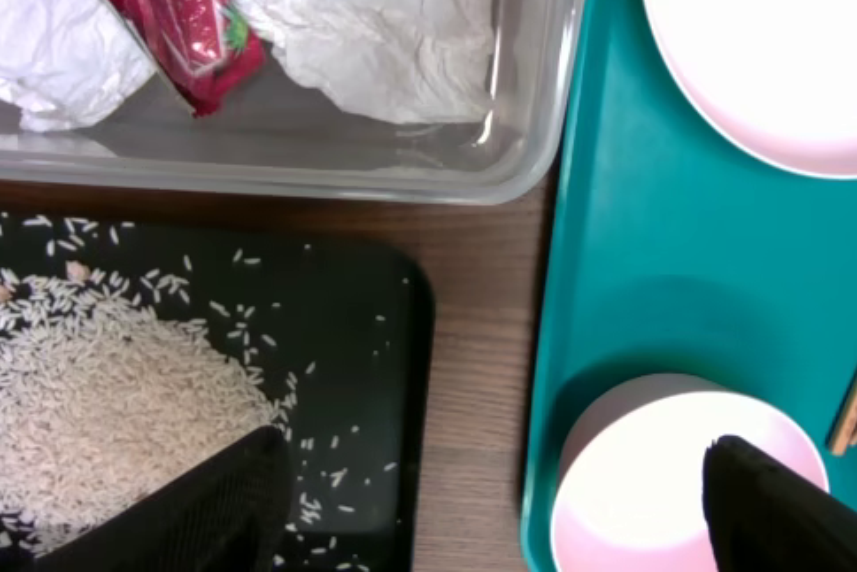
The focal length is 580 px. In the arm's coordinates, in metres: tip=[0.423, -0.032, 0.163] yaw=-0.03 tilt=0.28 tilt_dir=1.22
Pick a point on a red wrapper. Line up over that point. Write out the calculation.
Red wrapper: pixel (183, 7)
Spot straight below the gripper: (465, 259)
Gap right in the image ~ -0.099 m
Gap up in the image ~ 0.097 m
Image right, in the arm's axes = (cos(yaw), sin(yaw)) = (cos(-0.03), sin(-0.03)) = (1.000, -0.030)
Image up, in the arm's axes = (-sin(yaw), cos(yaw)) = (0.030, 1.000)
Move = gap right * image right + gap up * image up = -0.099 * (1.000, -0.030) + 0.097 * (0.030, 1.000) = (-0.096, 0.100) m
New position = tip + move = (0.423, -0.032) + (-0.096, 0.100) = (0.327, 0.068) m
Distance to move = sqrt((-0.096)**2 + 0.100**2) = 0.139 m
Already lined up (within 0.02 m)? 0.139 >= 0.02, so no
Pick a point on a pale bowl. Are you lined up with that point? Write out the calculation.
Pale bowl: pixel (677, 484)
Spot straight below the gripper: (465, 259)
Gap right in the image ~ 0.105 m
Gap up in the image ~ -0.115 m
Image right, in the arm's axes = (cos(yaw), sin(yaw)) = (cos(-0.03), sin(-0.03)) = (1.000, -0.030)
Image up, in the arm's axes = (-sin(yaw), cos(yaw)) = (0.030, 1.000)
Move = gap right * image right + gap up * image up = 0.105 * (1.000, -0.030) + (-0.115) * (0.030, 1.000) = (0.102, -0.118) m
New position = tip + move = (0.423, -0.032) + (0.102, -0.118) = (0.525, -0.150) m
Distance to move = sqrt(0.102**2 + (-0.118)**2) = 0.156 m
Lined up (within 0.02 m)? 0.156 >= 0.02, so no
